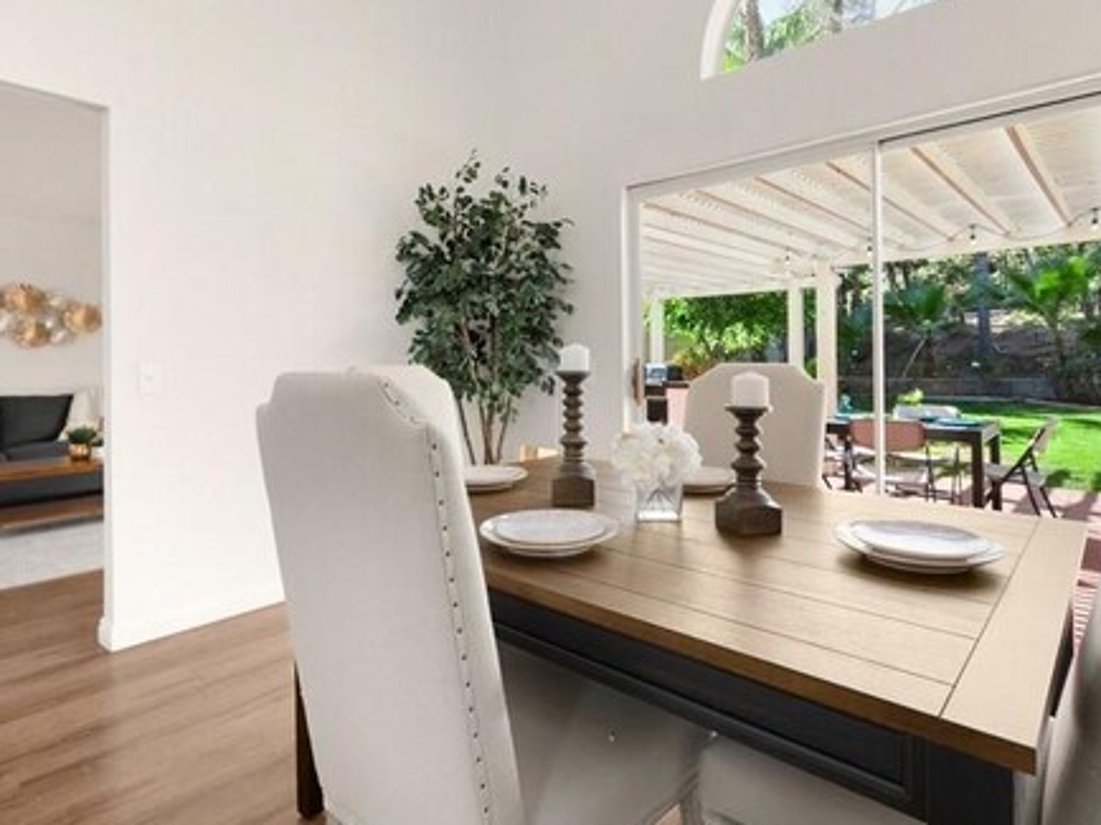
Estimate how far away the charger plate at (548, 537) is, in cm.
123.0
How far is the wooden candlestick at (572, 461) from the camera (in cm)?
154.8
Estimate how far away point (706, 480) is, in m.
1.72
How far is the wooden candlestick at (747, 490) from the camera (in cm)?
131.2
